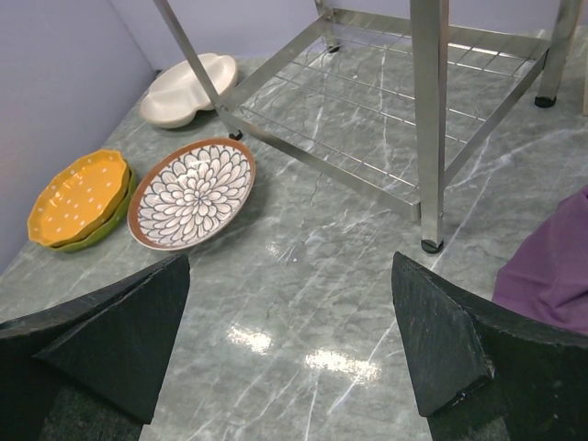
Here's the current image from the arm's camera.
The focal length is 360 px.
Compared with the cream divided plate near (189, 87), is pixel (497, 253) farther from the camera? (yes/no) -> No.
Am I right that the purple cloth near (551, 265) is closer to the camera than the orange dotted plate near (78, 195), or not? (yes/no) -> Yes.
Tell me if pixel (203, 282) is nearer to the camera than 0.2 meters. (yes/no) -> No.
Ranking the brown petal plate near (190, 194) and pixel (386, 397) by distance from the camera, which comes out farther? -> The brown petal plate near (190, 194).
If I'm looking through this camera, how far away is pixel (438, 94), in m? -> About 0.239 meters.
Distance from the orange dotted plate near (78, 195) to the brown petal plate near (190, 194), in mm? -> About 232 millimeters.
